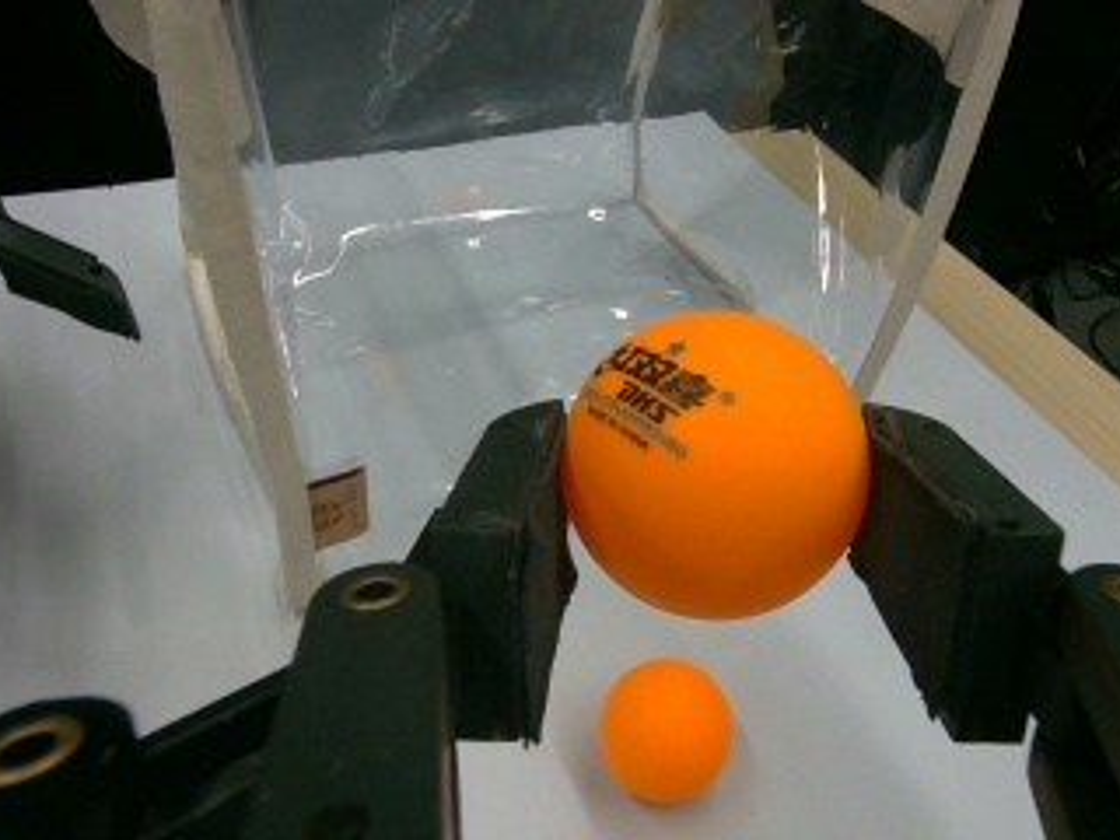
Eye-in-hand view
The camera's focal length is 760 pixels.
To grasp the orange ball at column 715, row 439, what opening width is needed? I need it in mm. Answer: I'd say 32 millimetres.
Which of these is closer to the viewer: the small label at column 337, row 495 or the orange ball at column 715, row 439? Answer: The orange ball, it seems.
